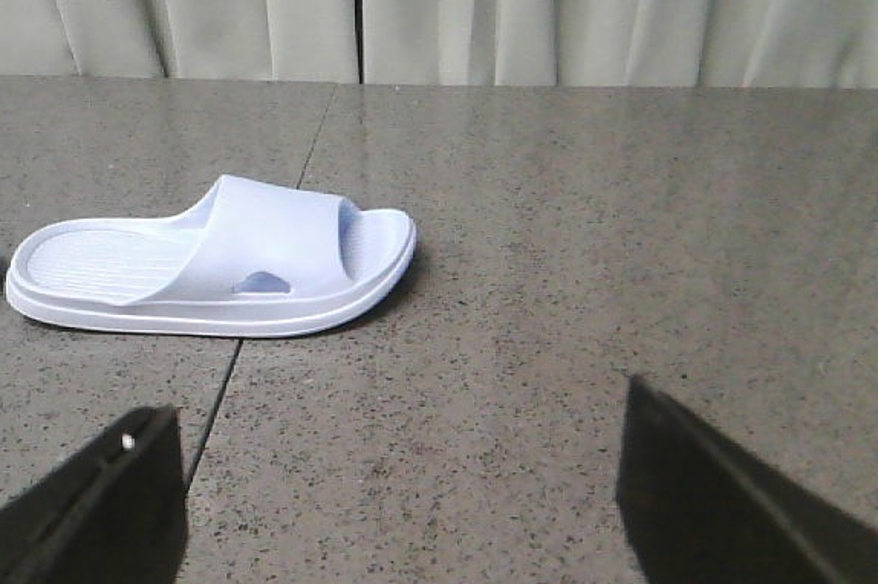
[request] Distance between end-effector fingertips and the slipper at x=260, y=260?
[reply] Measured from the fingertips, the slipper at x=260, y=260 is 30.8 cm away.
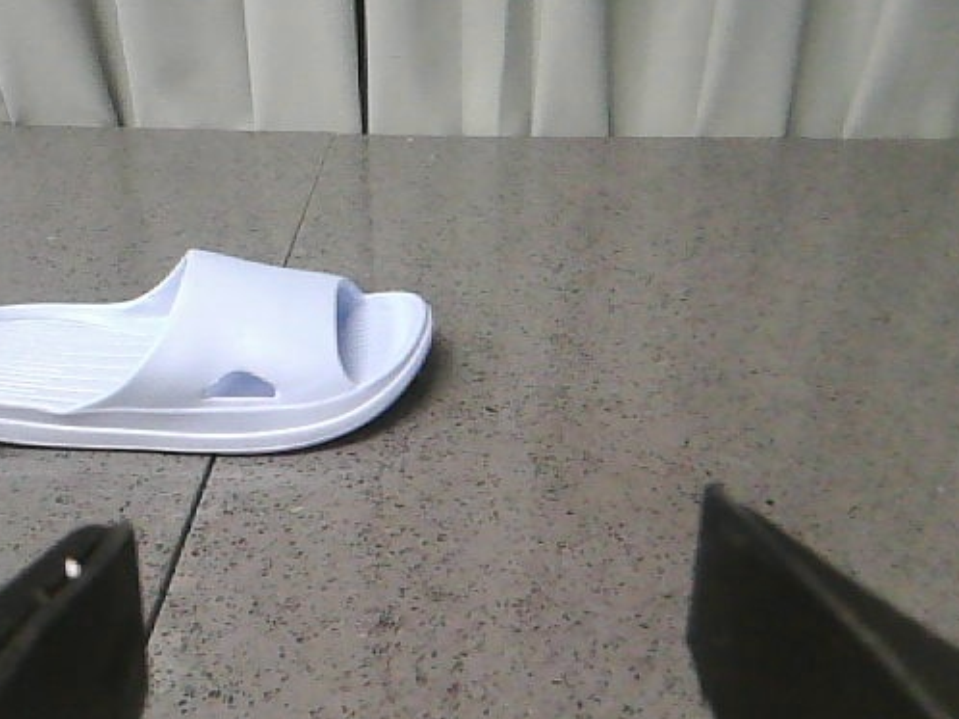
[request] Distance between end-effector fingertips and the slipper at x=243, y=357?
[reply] Measured from the fingertips, the slipper at x=243, y=357 is 30.9 cm away.
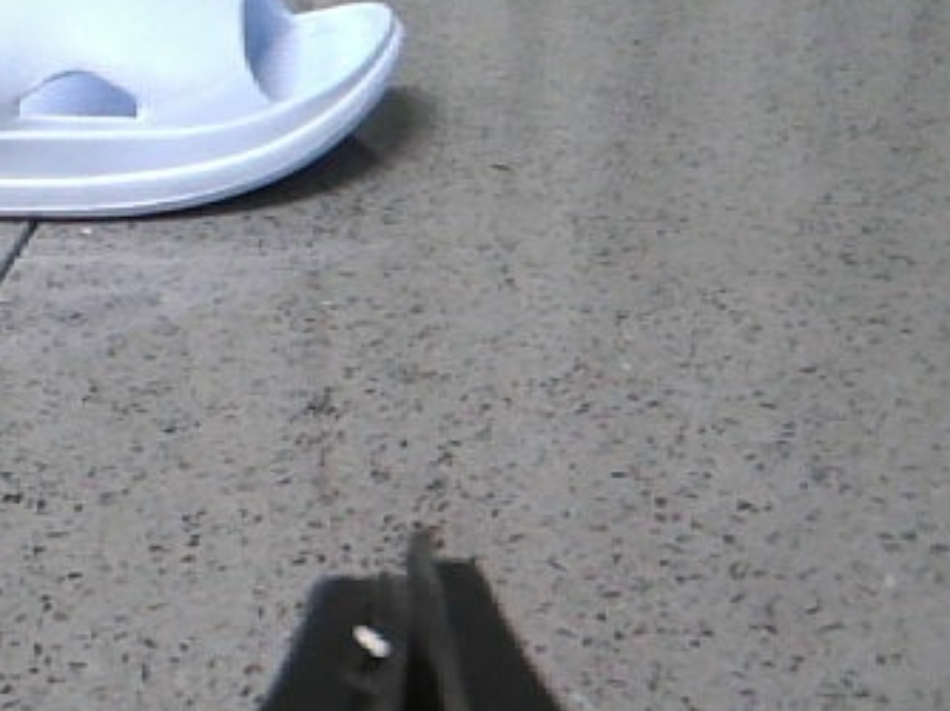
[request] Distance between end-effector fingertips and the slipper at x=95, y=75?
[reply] Measured from the fingertips, the slipper at x=95, y=75 is 27.8 cm away.
